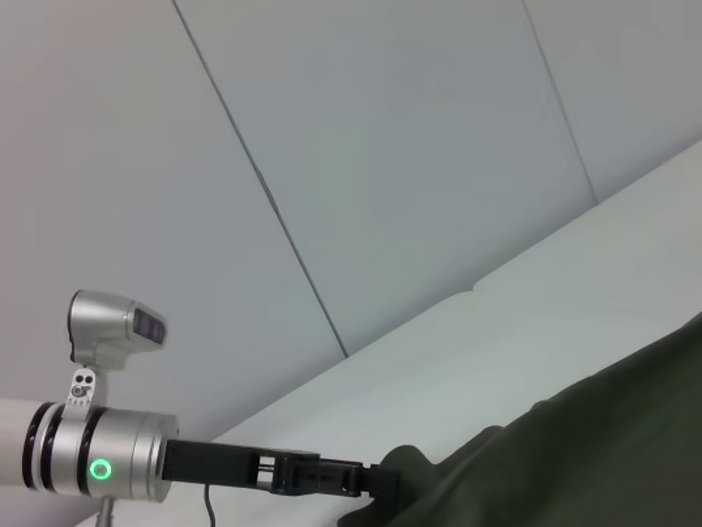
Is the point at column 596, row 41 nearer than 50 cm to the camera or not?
No.

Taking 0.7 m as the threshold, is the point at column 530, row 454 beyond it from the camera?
No.

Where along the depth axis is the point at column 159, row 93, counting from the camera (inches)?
I'd say 31.2 in.

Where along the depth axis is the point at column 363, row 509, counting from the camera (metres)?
Approximately 0.548 m.

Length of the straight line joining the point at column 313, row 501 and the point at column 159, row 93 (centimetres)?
Close to 42.7 cm.

